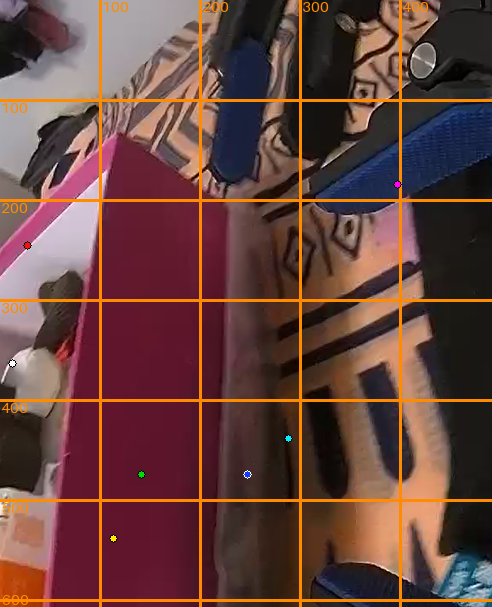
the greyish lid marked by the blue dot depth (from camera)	189 mm
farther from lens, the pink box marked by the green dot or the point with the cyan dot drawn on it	the point with the cyan dot drawn on it
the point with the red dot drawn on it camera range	324 mm
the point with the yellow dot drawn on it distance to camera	157 mm
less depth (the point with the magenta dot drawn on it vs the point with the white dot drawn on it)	the point with the magenta dot drawn on it
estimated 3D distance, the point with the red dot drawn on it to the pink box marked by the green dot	207 mm
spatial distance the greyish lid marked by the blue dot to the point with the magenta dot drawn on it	126 mm
